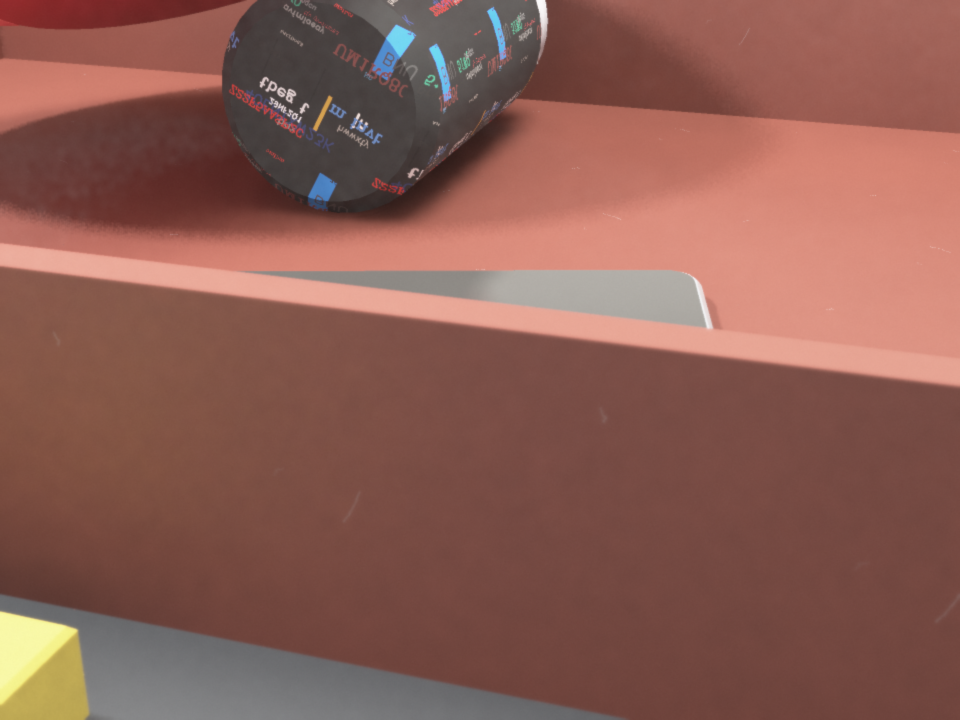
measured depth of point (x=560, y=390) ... 26.9 cm.
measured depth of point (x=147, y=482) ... 30.7 cm.
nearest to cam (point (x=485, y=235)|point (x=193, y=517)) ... Point (x=193, y=517).
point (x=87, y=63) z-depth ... 73.2 cm.
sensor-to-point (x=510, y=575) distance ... 28.7 cm.
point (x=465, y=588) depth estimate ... 29.2 cm.
